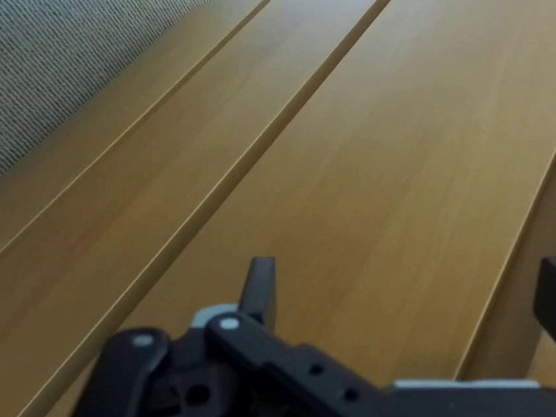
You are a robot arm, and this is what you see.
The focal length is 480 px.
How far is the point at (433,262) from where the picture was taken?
22.0 cm.
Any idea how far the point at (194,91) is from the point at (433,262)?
38.8 cm.
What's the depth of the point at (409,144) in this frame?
29.1 cm.
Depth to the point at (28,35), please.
70.3 cm.
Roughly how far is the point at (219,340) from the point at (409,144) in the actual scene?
21.5 cm.
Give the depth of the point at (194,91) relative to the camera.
53.8 cm.
